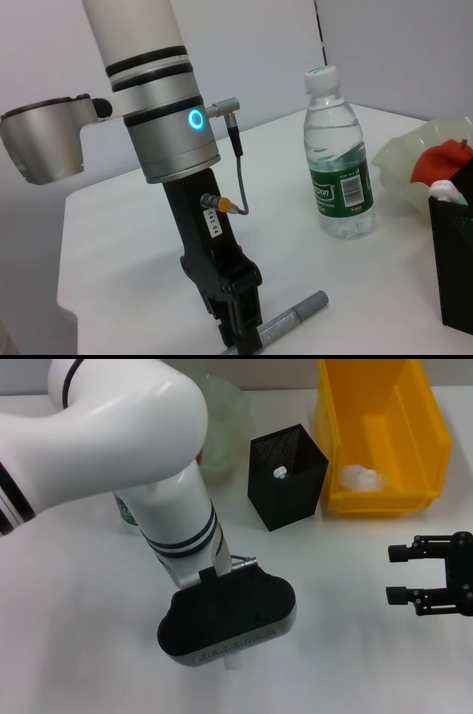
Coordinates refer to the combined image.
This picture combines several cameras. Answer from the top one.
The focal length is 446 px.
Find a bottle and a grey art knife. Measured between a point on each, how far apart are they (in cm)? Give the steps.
Bottle: at (335, 169), depth ≈ 44.8 cm
Grey art knife: at (293, 315), depth ≈ 38.0 cm
Difference in the image plane ≈ 13.5 cm
Depth difference = 44.8 - 38.0 = 6.8 cm
Distance = √(difference in the image plane² + depth difference²) = √(13.5² + 6.8²) = 15.1 cm
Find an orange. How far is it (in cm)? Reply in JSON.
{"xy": [442, 159], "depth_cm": 47.7}
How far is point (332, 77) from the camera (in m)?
0.43
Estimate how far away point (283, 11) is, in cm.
93.1
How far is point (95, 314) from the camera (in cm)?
47.7
